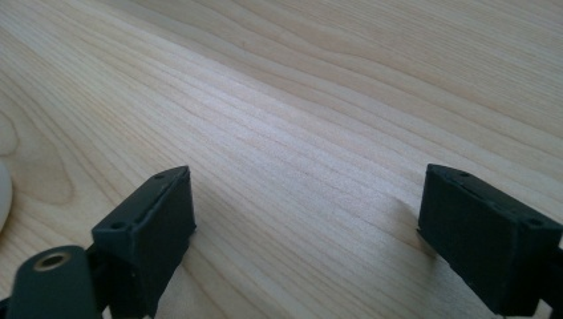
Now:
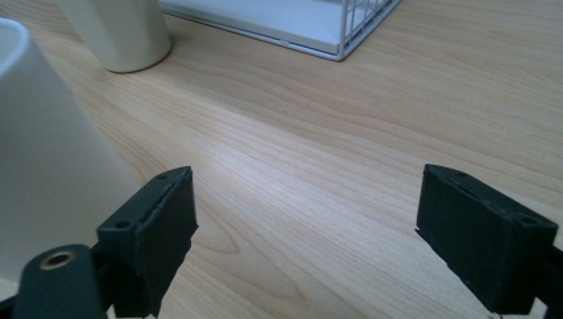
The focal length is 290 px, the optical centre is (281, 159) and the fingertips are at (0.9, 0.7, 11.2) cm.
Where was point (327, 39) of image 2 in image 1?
out of view
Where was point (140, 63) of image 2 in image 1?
out of view
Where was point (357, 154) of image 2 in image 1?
[343, 114]
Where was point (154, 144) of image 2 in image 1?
[44, 82]
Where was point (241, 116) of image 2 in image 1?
[178, 47]
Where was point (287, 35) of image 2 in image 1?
out of view
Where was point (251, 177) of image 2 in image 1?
[183, 141]
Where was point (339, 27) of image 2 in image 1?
out of view
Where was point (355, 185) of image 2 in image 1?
[335, 161]
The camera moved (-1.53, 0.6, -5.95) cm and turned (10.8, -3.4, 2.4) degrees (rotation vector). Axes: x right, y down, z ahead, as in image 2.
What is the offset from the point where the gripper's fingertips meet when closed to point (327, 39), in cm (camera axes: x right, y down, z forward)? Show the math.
Same point in image 1: out of view, so can't triangulate
Depth by eye ≈ 25.0 cm
Right of the camera = (x − centre x) × depth / focal length = (327 − 281) × 25.0 / 290 = 4.0 cm
Down from the camera = (y − centre y) × depth / focal length = (39 − 159) × 25.0 / 290 = -10.3 cm
Offset = (right, down, depth) − fingertips = (4.0, -10.3, 25.0) − (0.9, 0.7, 11.2) = (3.1, -11.0, 13.8) cm
Is that point where the fingertips would close? no
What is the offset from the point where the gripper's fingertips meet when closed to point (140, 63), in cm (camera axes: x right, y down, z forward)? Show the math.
Same point in image 1: out of view, so can't triangulate
Depth by eye ≈ 26.4 cm
Right of the camera ≈ -13.0 cm
Down from the camera ≈ -8.8 cm
Offset = (right, down, depth) − fingertips = (-13.0, -8.8, 26.4) − (0.9, 0.7, 11.2) = (-13.9, -9.5, 15.2) cm
Is that point where the fingertips would close? no
